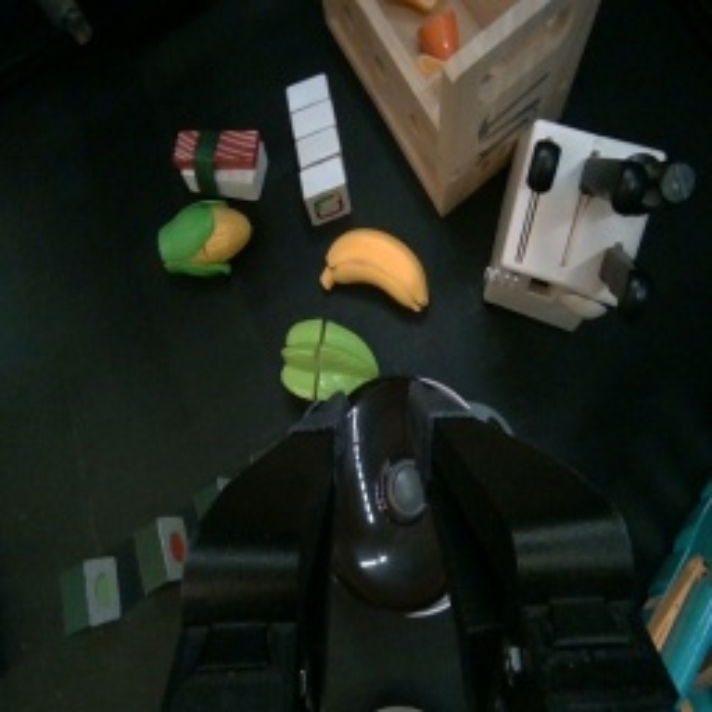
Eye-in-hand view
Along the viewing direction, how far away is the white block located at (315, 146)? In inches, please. Around 14.7 in.
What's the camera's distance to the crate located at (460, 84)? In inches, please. Around 10.4 in.
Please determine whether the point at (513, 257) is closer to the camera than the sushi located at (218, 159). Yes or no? Yes.
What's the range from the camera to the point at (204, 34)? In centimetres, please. Around 46.2 cm.
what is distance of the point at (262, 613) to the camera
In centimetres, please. Around 7.0 cm.
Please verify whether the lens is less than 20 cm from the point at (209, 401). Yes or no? No.
